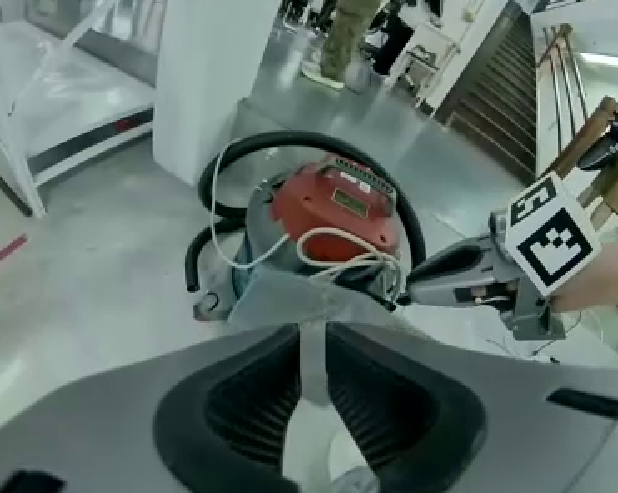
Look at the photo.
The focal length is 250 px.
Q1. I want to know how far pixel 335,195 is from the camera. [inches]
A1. I'd say 14.6 in.

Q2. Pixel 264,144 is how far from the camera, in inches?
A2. Looks like 20.8 in.

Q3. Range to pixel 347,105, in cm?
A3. That's 117.5 cm.

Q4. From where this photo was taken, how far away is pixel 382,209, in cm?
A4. Its depth is about 39.7 cm.

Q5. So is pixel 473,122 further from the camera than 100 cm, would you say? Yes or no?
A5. yes

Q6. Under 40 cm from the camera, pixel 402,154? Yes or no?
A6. no

